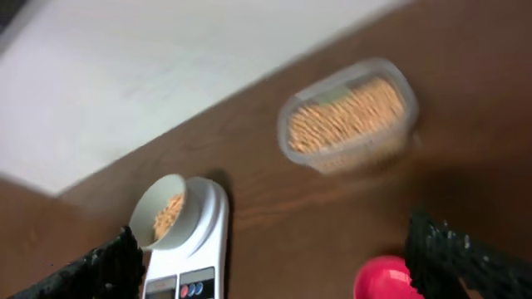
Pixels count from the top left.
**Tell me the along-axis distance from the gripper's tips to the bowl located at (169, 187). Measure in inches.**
Counting only the direction the gripper points, the bowl located at (169, 187) is ahead of the jaw tips by 12.2 inches.

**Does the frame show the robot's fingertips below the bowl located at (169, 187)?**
Yes.

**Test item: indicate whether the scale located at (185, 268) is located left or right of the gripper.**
Horizontally, the scale located at (185, 268) is offset from the gripper to the left.

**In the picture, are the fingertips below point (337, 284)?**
No.

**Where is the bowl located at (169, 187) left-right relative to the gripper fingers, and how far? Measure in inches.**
The left/right gap between the gripper fingers and the bowl located at (169, 187) measures 6.3 inches to the left.

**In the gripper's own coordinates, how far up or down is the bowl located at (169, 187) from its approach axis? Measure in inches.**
The up/down offset of the bowl located at (169, 187) from the tool axis, in gripper coordinates, is 6.9 inches down.

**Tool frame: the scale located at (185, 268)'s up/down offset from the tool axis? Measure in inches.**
On the wrist cam picture, the scale located at (185, 268) is away from where the fingers aim, vertically, by 9.9 inches down.

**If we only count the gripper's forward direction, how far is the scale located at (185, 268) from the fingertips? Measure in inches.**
In the gripper's forward direction, the gap from the tips to the scale located at (185, 268) measures 8.2 inches.

